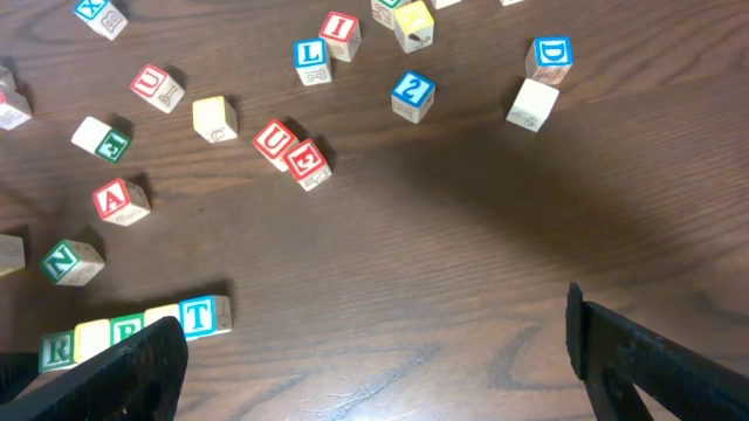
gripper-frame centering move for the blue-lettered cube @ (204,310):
left 13.5 centimetres, down 13.0 centimetres
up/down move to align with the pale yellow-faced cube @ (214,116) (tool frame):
up 0.4 centimetres
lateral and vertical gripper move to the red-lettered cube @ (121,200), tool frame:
left 22.4 centimetres, down 6.2 centimetres
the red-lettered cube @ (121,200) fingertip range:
33.1 centimetres
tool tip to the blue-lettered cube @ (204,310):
25.3 centimetres
